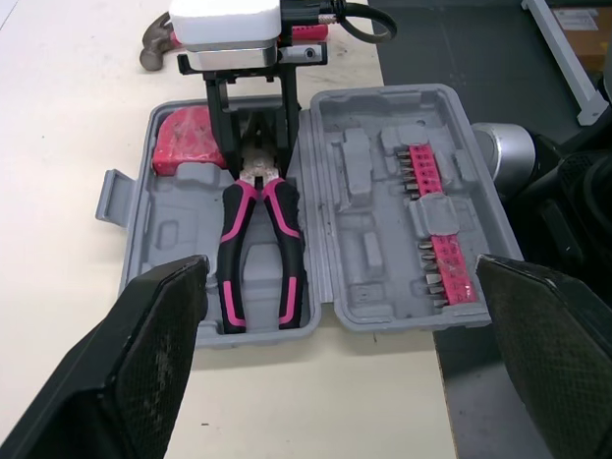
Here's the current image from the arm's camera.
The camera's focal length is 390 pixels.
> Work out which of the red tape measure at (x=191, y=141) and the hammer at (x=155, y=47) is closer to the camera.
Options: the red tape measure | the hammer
the red tape measure
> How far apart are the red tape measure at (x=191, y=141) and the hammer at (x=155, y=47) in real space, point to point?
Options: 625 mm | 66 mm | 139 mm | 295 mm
139 mm
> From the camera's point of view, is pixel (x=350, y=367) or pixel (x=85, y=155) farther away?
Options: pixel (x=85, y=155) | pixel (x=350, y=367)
pixel (x=85, y=155)
